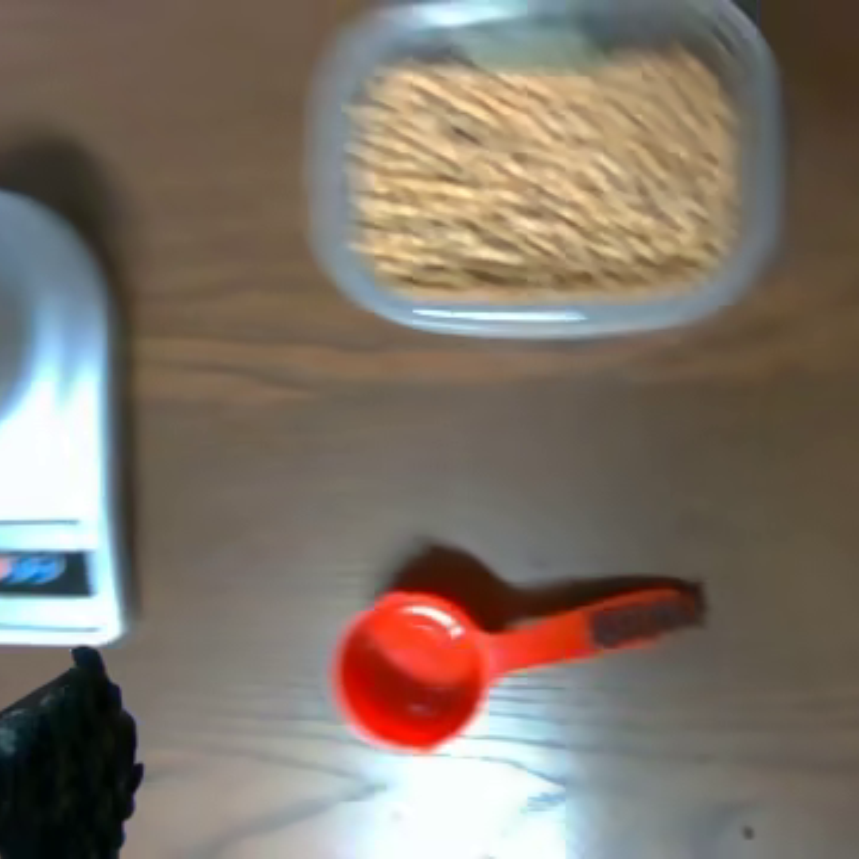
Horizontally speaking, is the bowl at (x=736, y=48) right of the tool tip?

Yep.

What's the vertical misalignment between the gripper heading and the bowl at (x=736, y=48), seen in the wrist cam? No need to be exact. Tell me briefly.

Should be 0.08 m up.

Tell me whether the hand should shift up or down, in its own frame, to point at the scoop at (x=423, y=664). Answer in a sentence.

It's down in the gripper's frame.

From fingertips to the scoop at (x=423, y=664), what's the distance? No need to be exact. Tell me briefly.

Close to 0.25 m.

